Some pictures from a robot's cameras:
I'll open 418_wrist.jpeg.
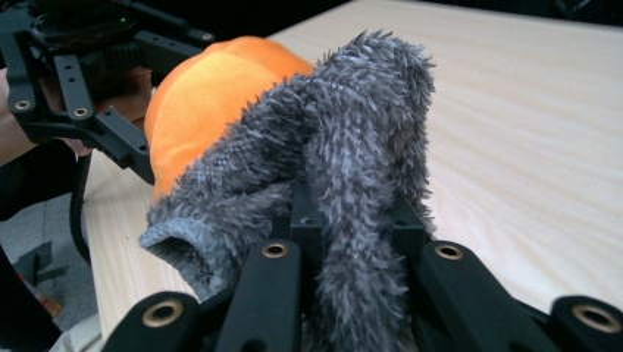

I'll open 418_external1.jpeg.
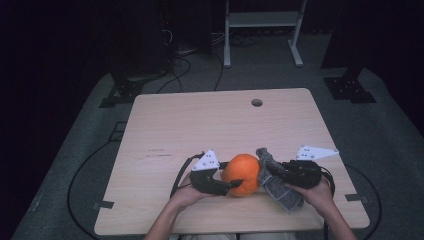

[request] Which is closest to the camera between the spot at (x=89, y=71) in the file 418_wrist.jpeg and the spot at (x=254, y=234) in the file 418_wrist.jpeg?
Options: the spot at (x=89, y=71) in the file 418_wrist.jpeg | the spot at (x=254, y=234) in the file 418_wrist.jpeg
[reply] the spot at (x=254, y=234) in the file 418_wrist.jpeg
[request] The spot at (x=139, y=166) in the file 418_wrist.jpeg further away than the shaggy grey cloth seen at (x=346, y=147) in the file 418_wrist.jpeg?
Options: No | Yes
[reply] Yes
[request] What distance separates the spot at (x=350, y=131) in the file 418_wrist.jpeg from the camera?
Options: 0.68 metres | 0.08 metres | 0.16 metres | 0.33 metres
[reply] 0.08 metres
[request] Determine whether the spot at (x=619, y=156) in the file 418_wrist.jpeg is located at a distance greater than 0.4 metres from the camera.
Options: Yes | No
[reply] No
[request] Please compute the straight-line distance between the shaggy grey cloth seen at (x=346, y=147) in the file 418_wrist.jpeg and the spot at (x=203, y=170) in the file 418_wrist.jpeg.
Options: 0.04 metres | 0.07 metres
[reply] 0.04 metres
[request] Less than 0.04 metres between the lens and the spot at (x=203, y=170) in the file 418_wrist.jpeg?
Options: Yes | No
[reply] No
